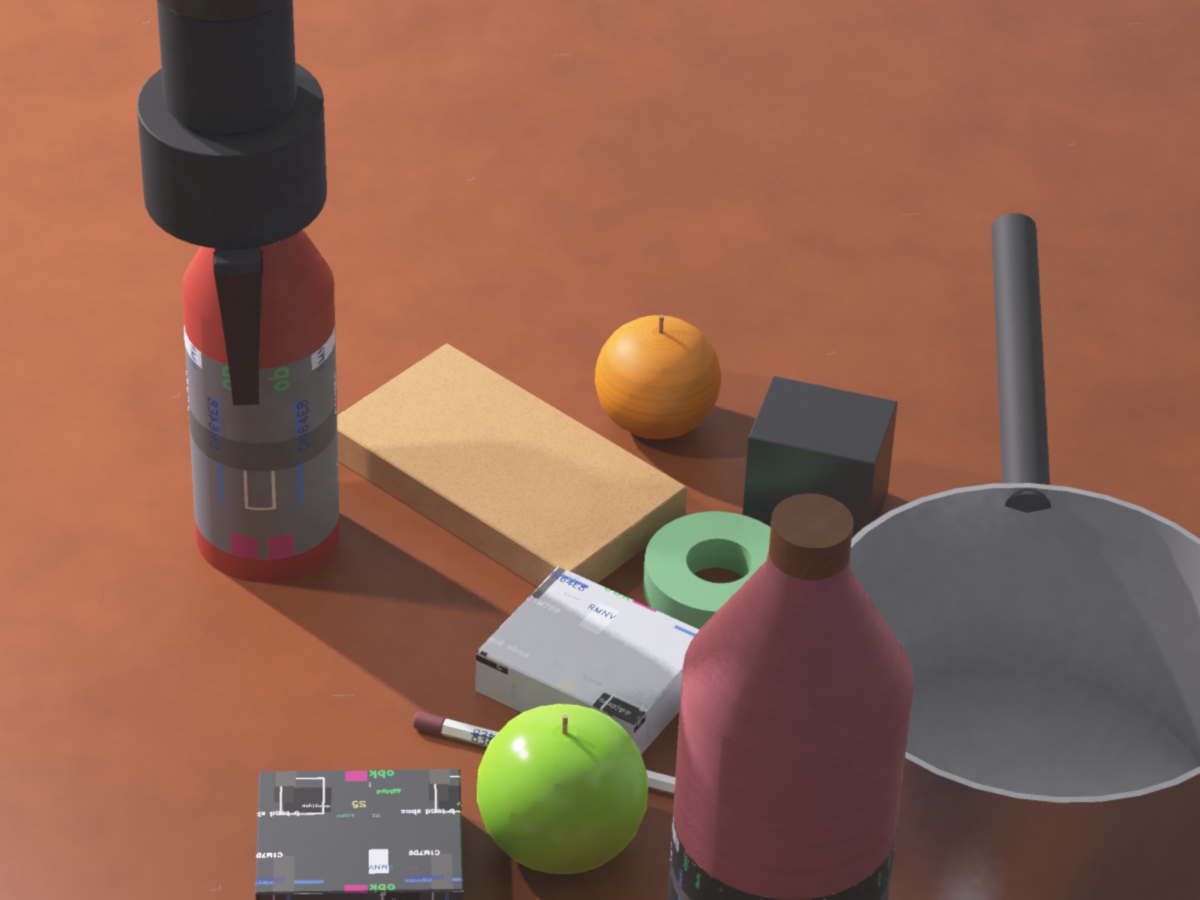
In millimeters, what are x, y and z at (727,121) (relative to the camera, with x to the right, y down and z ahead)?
(72, -186, 2049)

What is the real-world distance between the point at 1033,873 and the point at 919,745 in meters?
0.16

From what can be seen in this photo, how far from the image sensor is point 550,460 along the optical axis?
1.79 metres

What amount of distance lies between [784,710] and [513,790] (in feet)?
0.85

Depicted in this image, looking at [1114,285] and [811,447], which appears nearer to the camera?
[811,447]

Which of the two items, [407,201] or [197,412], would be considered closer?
[197,412]

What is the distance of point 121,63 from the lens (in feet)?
6.80

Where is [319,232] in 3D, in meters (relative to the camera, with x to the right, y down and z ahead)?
(-0.152, -0.117, 1.959)

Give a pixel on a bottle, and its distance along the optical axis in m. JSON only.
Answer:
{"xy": [792, 728], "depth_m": 1.340}

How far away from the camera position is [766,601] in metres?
1.34

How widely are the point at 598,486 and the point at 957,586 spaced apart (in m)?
0.20

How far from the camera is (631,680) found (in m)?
1.67

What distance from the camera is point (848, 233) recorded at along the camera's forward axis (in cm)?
197.3

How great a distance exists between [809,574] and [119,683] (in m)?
0.48

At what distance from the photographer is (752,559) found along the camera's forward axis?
1.74 m

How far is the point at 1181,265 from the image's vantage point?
1.96 m

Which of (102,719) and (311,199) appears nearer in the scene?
(311,199)

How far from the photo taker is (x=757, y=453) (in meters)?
1.75
